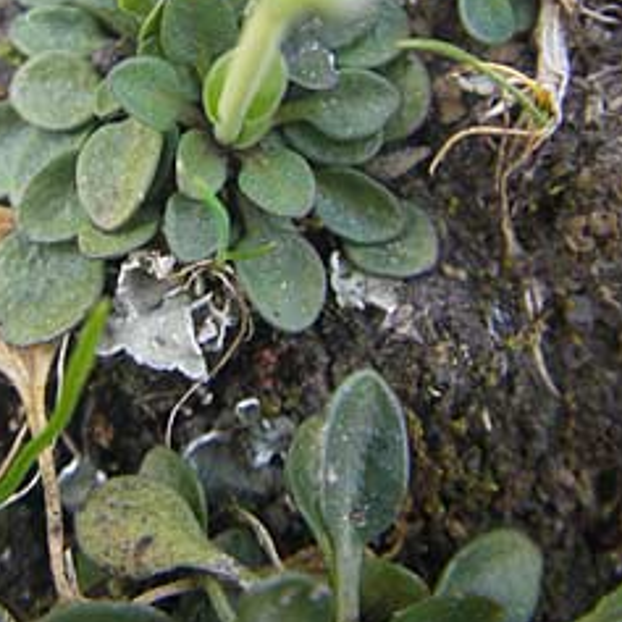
camera to the green leaf @ x=148, y=531 distance pls
Use metres. Somewhere near 0.158 meters.
How far is the dark green leaf @ x=38, y=290 from me, looking through this camera? Use metres. Roughly 0.171 meters from the viewpoint.
what depth is the spot at pixel x=555, y=400 at
Use metres. Approximately 0.171 meters.
What's the distance from my viewpoint to the spot at pixel x=300, y=360? Use metres. That's 0.171 meters.
Find the distance between the spot at pixel x=394, y=116 and the camera. Use metres. Its depth is about 0.176 meters.
Estimate depth: the spot at pixel x=276, y=240. Use metres. The depth is 0.170 meters.
What is the true 3D distance from the green leaf @ x=148, y=531 to the dark green leaf @ x=38, y=290? Use metres. Close to 0.026 meters.
